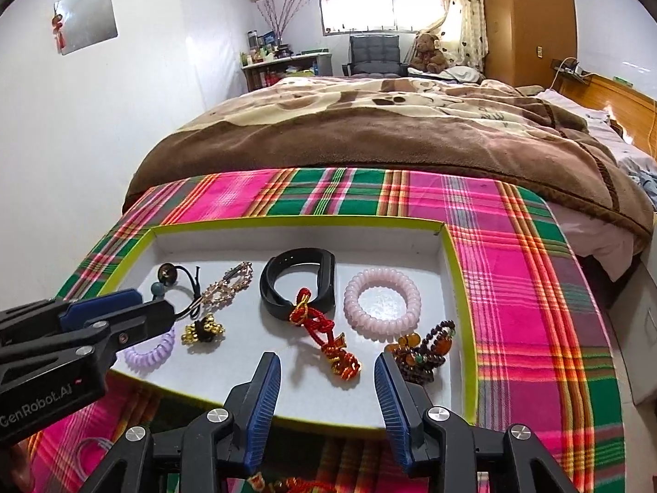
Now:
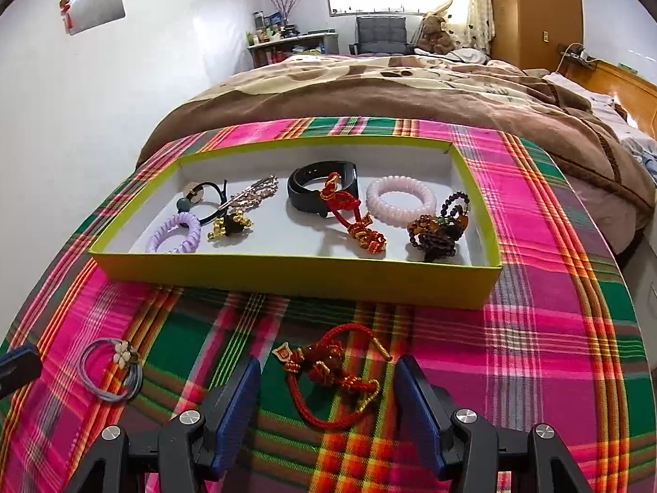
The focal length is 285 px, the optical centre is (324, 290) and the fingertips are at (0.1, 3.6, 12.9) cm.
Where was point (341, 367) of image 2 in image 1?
out of view
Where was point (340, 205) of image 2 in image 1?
[312, 326]
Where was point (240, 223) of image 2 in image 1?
[211, 332]
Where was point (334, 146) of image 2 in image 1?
[312, 228]
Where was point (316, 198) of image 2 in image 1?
[287, 317]
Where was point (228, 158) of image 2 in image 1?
[204, 233]
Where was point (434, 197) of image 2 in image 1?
[419, 300]
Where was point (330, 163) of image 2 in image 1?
[307, 251]
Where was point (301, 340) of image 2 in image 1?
[273, 472]
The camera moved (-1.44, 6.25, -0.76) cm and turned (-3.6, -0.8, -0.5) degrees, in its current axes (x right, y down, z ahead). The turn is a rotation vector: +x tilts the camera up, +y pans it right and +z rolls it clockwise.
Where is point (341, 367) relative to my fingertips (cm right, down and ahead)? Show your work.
In image 1: out of view, so can't triangulate
Estimated depth ≈ 12.3 cm
Right of the camera = (x - centre x) · depth / focal length = (341 - 324) · 12.3 / 285 = 0.7 cm
Down from the camera = (y - centre y) · depth / focal length = (367 - 290) · 12.3 / 285 = 3.3 cm
From the fingertips = (right, down, depth) - fingertips = (0.7, 3.3, 12.3) - (0.1, 3.6, 12.9) = (0.6, -0.3, -0.6) cm
Would the fingertips close on that exact spot? yes
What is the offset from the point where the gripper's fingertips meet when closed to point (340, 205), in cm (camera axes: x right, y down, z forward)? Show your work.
In image 1: (312, 326)
Lens distortion: small
With the camera's turn undone = (312, 326) rotated by (3.6, 0.8, 0.5) degrees = (316, 308)
Parallax in y = 308 - 205 = 103 px
Pixels from centre = 308 - 290 = 18 px
Depth = (focal length · move down - pixels from centre · move ahead) / parallax = (285 · 6.25 - 18 · (-0.76)) / 103 = (1781.25 - (-13.68)) / 103 = 1794.93 / 103 = 17.4 cm
Right of the camera = (x - centre x) · depth / focal length = (340 - 324) · 17.4 / 285 = 1.0 cm
Down from the camera = (y - centre y) · depth / focal length = (205 - 290) · 17.4 / 285 = -5.2 cm
From the fingertips = (right, down, depth) - fingertips = (1.0, -5.2, 17.4) - (0.1, 3.6, 12.9) = (0.9, -8.8, 4.5) cm
Would the fingertips close on that exact spot? no
